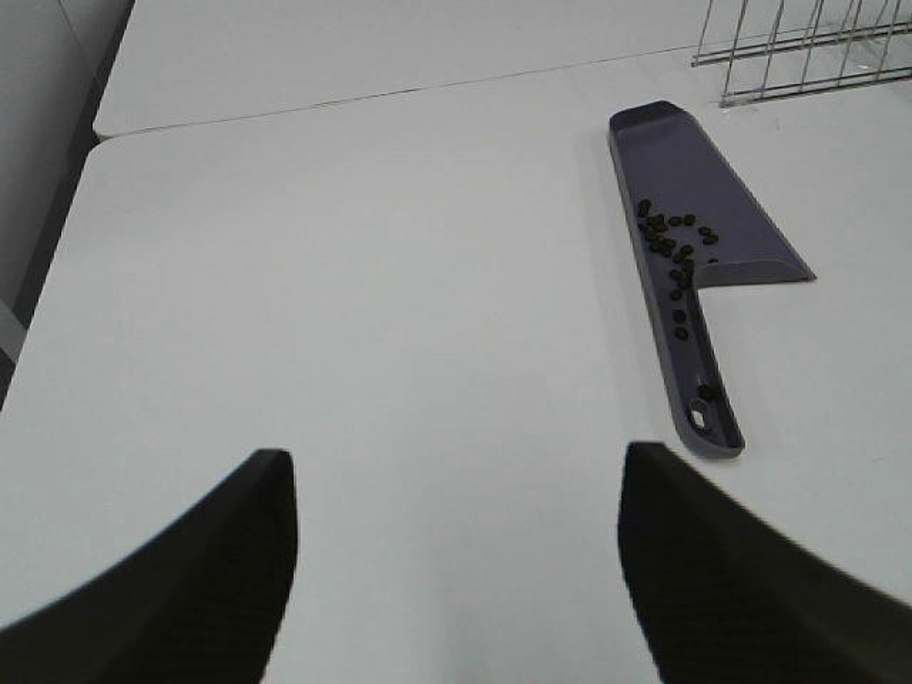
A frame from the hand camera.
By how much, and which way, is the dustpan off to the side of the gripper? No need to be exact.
Approximately 18 centimetres to the right.
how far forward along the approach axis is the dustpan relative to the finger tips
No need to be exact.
39 centimetres in the pointing direction.
